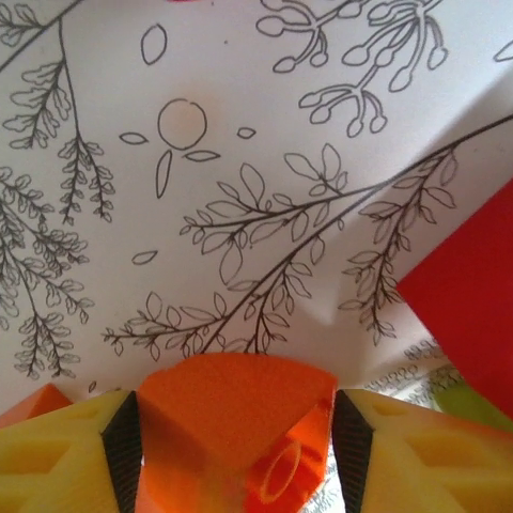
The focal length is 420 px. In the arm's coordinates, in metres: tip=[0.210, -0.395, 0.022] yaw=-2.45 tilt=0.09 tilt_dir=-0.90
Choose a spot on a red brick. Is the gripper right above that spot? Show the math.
Red brick: pixel (509, 310)
Going straight down, the gripper lands at: (237, 409)
Error right in the picture ≈ 0.042 m
Error up in the picture ≈ 0.034 m
Picture right, in the arm's axes = (cos(yaw), sin(yaw)) = (cos(-2.45), sin(-2.45)) = (-0.770, -0.638)
Picture up, in the arm's axes = (-sin(yaw), cos(yaw)) = (0.638, -0.770)
Move = error right × picture right + error up × picture up = 0.042 × (-0.770, -0.638) + 0.034 × (0.638, -0.770) = (-0.011, -0.053) m
New position = tip + move = (0.210, -0.395) + (-0.011, -0.053) = (0.199, -0.448) m
Length of the move = √((-0.011)² + (-0.053)²) = 0.054 m
Lined up (within 0.02 m)? 0.054 ≥ 0.02, so no
